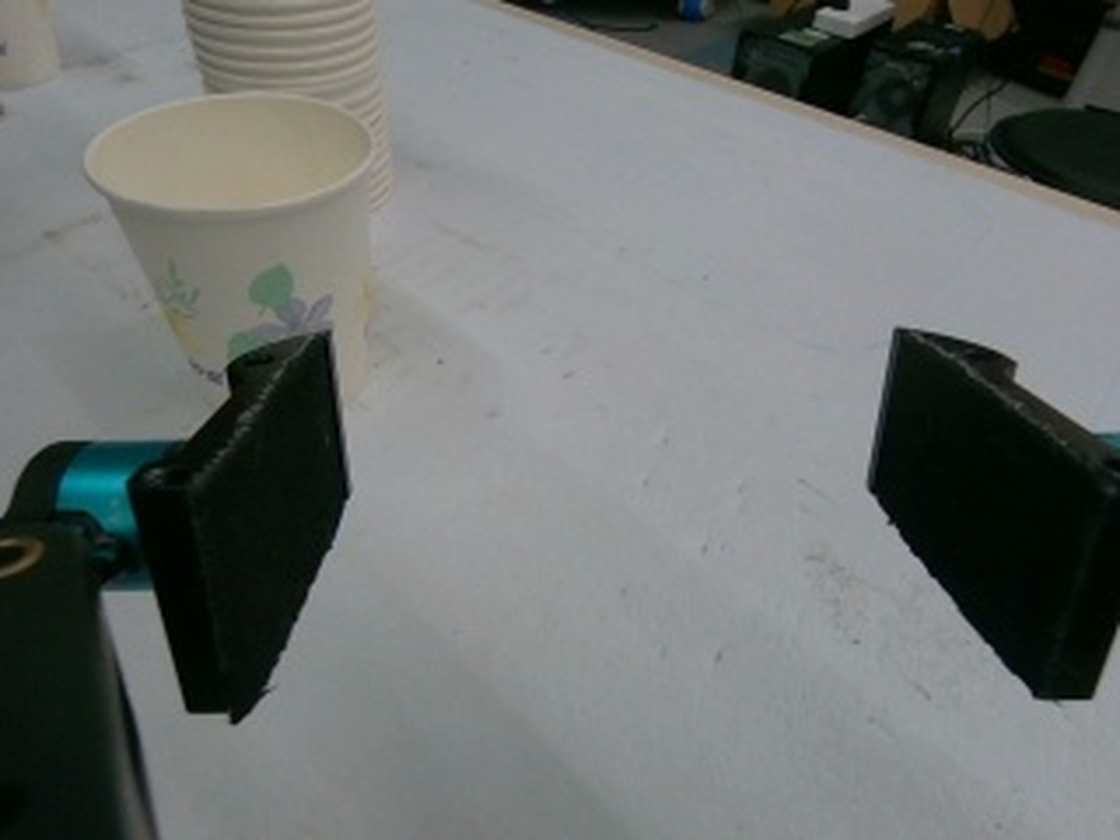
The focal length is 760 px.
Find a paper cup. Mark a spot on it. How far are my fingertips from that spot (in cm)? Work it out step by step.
Where the fingertips would meet: at (609, 463), depth: about 11.2 cm
Paper cup: at (225, 173), depth: about 23.0 cm
Ahead = object depth - fingertip depth = 23.0 - 11.2 = 11.8 cm
Right of the fingertips: about -10.7 cm
Down from the fingertips: about -8.1 cm
Total distance = sqrt(ahead^2 + right^2 + down^2) = sqrt(11.8^2 + (-10.7)^2 + (-8.1)^2) = 17.9 cm
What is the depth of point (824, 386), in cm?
26.7
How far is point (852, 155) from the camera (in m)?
0.408
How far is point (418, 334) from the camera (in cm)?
27.4
